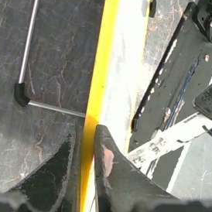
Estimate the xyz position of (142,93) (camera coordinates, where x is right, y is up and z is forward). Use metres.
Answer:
(0.050, 0.018, 0.473)

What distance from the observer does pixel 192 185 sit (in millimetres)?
563

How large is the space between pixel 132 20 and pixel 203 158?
0.43m

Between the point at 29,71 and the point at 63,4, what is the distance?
0.09 meters

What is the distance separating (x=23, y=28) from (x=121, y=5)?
212 mm

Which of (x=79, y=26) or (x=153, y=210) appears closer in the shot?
(x=153, y=210)

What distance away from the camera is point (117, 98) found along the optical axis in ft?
0.65

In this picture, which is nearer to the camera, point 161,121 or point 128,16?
point 128,16

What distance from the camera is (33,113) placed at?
359 millimetres

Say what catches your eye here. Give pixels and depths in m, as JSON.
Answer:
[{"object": "yellow-framed white whiteboard", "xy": [110, 35], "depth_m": 0.150}]

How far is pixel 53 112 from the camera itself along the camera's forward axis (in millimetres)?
377

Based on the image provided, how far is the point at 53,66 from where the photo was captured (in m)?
0.37

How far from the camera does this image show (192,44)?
540 millimetres

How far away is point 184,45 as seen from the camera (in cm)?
52.9

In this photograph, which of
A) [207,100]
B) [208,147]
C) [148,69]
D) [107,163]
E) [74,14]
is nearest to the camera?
[107,163]

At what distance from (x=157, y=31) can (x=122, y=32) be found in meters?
0.33

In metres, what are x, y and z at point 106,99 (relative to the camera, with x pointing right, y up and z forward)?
(0.000, 0.003, 0.160)

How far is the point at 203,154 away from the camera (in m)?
0.58
